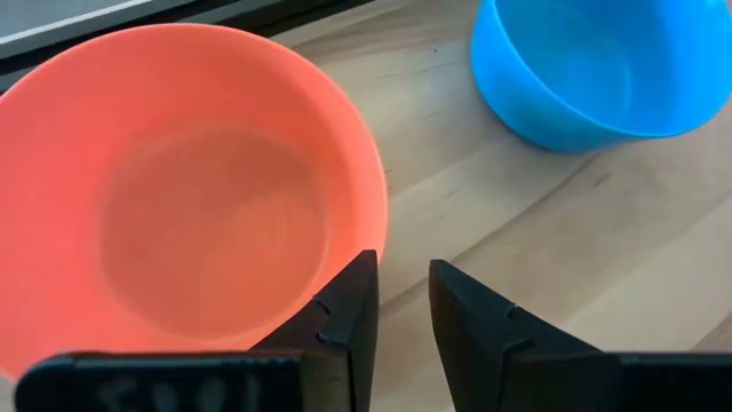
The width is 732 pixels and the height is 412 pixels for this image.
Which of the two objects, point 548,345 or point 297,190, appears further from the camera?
point 297,190

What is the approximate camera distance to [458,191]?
17.3cm

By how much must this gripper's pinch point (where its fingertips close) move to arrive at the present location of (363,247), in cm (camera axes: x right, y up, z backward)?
(-1.2, 0.6, -1.9)

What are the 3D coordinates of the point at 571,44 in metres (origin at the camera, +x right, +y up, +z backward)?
(0.111, 0.091, -0.202)

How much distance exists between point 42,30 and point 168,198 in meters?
0.094

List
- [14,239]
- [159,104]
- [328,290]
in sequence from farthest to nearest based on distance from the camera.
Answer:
[159,104]
[14,239]
[328,290]

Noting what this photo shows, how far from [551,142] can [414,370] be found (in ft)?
0.395

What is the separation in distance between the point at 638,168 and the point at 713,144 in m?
0.055

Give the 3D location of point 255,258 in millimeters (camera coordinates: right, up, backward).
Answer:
(-46, -20, -149)

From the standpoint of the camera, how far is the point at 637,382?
0.037m

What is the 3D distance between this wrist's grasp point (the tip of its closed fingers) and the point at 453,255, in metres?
0.062

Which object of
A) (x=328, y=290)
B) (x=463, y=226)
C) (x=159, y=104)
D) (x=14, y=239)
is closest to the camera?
(x=328, y=290)

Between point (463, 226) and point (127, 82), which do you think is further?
point (463, 226)

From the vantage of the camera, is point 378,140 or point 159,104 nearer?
point 159,104

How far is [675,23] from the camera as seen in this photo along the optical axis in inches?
7.17

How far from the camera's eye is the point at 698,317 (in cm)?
17.8

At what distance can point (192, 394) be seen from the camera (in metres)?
0.036

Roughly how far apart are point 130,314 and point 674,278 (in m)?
0.242

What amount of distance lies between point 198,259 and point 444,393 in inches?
4.42

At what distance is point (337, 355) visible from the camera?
0.186 feet

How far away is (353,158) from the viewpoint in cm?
13.1

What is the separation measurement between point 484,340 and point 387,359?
0.297ft

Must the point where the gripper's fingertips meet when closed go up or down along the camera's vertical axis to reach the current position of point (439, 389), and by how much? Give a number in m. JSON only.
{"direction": "down", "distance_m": 0.054}

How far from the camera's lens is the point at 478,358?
7.1 centimetres

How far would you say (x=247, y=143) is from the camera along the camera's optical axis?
15.7cm

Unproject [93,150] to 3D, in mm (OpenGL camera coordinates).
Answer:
(-98, 21, -130)

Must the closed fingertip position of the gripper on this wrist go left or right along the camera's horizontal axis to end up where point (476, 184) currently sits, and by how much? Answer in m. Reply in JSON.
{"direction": "right", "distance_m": 0.041}
